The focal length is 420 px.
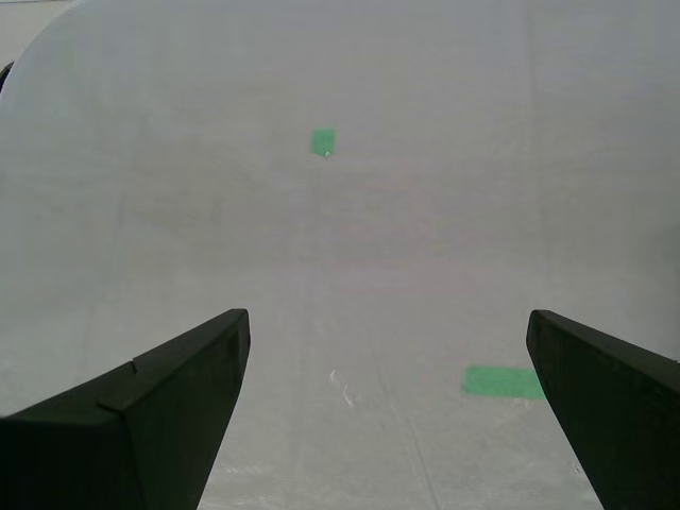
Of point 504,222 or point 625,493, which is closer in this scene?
point 625,493

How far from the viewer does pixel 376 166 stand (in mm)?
334

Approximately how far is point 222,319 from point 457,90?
0.321 m

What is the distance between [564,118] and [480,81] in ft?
0.245

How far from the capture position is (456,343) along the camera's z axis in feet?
0.937

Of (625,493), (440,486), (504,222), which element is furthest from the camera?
(504,222)

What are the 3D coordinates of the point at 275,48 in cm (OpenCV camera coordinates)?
(-6.8, -19.6, 38.5)

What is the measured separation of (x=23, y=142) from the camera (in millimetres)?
377

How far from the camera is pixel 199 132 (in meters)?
0.362

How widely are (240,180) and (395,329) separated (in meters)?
0.175

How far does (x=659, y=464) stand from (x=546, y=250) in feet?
0.835

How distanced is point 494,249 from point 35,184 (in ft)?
1.279

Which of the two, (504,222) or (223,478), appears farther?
(504,222)

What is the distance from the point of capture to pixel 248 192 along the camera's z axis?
1.109 ft

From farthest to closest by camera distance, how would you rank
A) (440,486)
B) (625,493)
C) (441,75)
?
(441,75) > (440,486) > (625,493)

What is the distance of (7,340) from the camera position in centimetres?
31.6

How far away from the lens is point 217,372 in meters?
0.086

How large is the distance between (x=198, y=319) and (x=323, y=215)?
122 millimetres

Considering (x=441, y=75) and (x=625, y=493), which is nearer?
(x=625, y=493)

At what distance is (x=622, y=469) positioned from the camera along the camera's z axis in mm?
74

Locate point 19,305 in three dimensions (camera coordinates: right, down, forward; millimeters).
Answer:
(-259, 37, 325)

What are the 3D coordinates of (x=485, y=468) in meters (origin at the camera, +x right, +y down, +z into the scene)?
(0.086, 0.131, 0.260)

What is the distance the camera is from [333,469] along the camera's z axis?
0.268m
